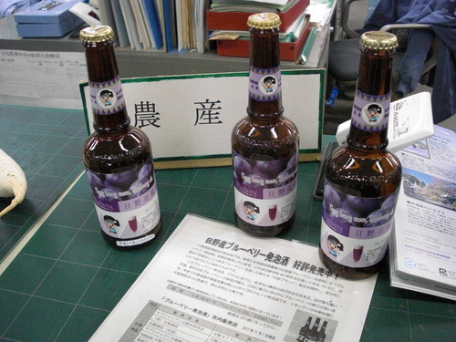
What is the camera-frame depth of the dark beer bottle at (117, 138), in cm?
46.1
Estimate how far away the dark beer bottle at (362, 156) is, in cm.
41.4
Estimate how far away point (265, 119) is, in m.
0.436
